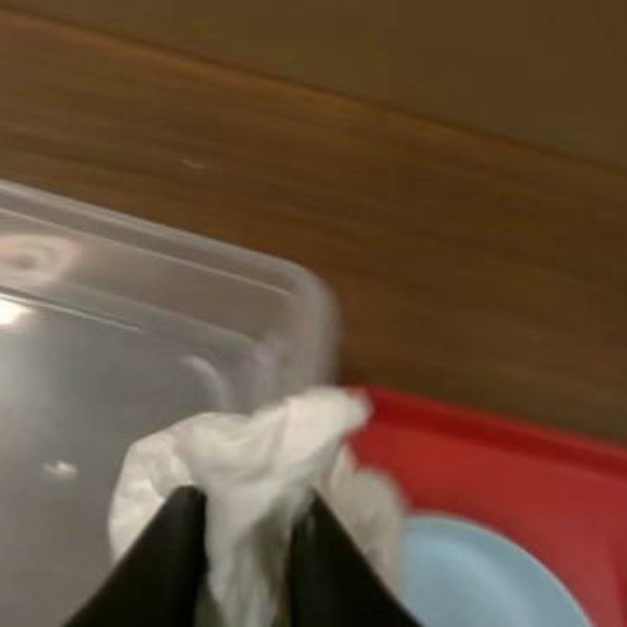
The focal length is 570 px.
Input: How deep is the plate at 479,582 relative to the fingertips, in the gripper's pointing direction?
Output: The plate at 479,582: 125 mm.
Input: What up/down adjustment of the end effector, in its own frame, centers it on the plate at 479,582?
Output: It's 174 mm down in the gripper's frame.
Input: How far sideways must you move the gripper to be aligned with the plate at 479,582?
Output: Looks like 116 mm to the right.
